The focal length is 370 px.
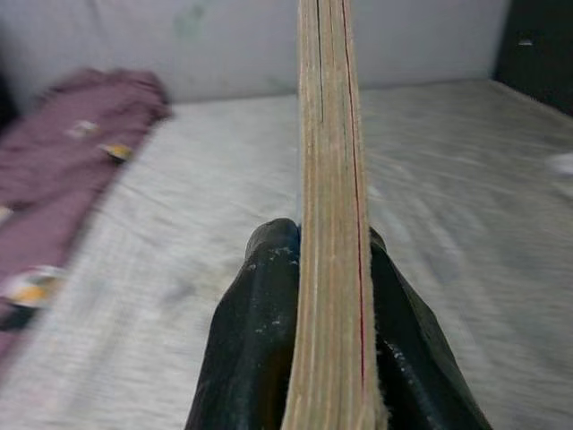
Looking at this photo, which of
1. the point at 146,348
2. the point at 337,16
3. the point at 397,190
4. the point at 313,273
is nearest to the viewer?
the point at 313,273

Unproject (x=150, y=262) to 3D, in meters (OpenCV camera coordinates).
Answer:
(-0.246, 0.086, 0.638)

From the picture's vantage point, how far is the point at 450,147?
928 millimetres

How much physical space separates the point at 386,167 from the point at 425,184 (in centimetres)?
10.7

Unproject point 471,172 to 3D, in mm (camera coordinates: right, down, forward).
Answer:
(413, -96, 828)

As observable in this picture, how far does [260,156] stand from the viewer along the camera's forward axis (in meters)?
0.941

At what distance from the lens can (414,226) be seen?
0.674 metres

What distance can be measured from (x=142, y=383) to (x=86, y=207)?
476mm

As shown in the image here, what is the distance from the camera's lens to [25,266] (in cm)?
62.6

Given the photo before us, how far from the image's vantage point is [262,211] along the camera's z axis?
29.27 inches

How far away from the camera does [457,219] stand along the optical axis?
27.05 inches

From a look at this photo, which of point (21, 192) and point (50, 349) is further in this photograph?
point (21, 192)

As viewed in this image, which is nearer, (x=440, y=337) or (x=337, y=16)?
(x=440, y=337)

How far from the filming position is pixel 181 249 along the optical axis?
2.171 ft

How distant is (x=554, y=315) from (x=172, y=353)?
52.3 centimetres

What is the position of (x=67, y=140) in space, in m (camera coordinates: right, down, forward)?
(-0.643, -0.214, 1.041)

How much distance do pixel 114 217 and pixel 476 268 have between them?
703 mm

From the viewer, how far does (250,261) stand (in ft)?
0.256

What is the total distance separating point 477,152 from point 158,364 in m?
0.842

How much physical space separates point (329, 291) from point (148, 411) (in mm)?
455

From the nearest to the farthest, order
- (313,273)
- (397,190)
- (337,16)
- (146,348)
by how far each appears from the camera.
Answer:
(313,273)
(337,16)
(146,348)
(397,190)

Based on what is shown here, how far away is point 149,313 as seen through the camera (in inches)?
21.51

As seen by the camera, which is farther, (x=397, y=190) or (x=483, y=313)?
(x=397, y=190)
